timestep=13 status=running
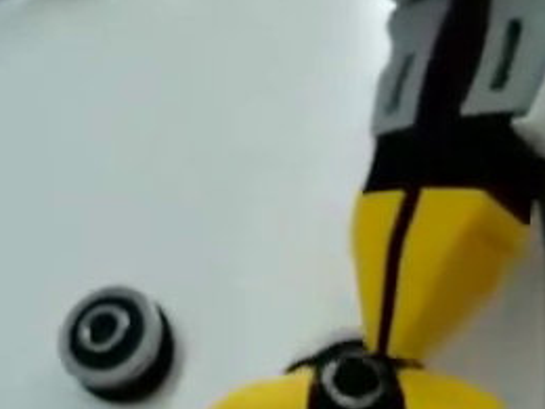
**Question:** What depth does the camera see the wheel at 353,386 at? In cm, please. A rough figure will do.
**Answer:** 12 centimetres.

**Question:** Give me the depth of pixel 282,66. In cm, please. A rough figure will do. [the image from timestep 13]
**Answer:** 32 centimetres.

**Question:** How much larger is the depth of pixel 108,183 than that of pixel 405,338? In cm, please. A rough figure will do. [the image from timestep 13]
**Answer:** 14 centimetres.

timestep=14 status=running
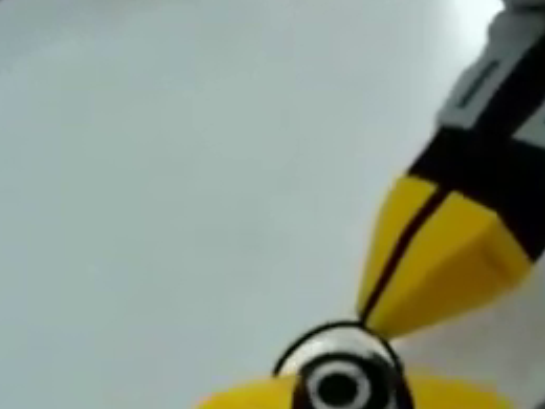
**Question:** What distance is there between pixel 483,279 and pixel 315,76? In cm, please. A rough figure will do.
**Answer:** 24 centimetres.

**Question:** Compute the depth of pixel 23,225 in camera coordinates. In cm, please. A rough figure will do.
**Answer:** 24 centimetres.

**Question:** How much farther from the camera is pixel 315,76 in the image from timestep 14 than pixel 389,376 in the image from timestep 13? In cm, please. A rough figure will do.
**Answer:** 20 centimetres.

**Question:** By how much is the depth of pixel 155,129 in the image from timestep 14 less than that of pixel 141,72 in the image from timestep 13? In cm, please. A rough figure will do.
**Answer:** 5 centimetres.

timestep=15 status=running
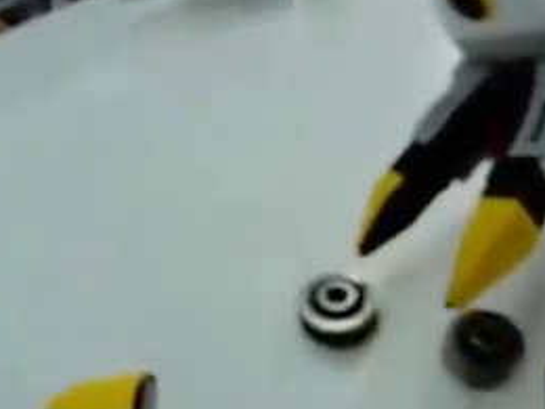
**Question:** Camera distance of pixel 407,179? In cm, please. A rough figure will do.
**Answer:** 23 centimetres.

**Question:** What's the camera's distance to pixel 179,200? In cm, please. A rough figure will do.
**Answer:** 34 centimetres.

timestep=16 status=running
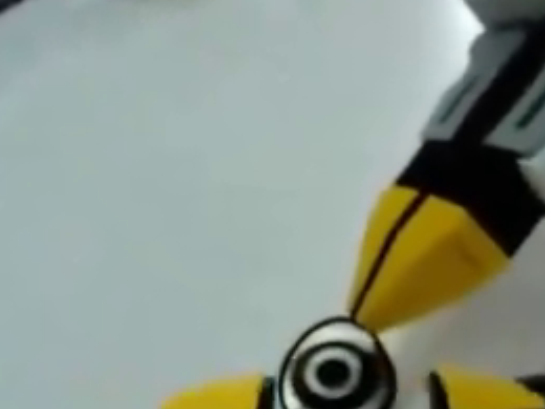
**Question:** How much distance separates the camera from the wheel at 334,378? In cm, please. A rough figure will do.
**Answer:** 15 centimetres.

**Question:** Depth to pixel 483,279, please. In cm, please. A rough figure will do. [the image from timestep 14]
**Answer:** 11 centimetres.

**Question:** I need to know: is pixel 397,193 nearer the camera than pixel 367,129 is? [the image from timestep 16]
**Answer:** Yes.

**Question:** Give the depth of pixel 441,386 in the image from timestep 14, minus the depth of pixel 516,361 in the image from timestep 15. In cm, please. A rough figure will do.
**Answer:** -9 centimetres.

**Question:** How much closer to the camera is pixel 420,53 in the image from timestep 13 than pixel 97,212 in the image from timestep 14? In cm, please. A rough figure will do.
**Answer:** 10 centimetres.

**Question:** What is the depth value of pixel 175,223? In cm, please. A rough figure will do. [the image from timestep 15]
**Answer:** 32 centimetres.

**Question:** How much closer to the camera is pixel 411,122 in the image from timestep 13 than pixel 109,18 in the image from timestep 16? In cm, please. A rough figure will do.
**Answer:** 47 centimetres.

